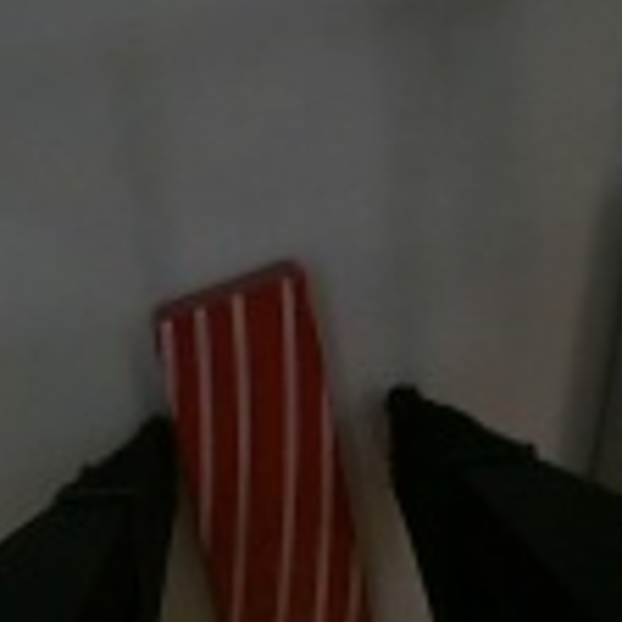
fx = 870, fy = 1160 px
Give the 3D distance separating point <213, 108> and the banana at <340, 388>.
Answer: No banana in view.
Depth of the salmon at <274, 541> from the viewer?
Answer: 13.9 cm.
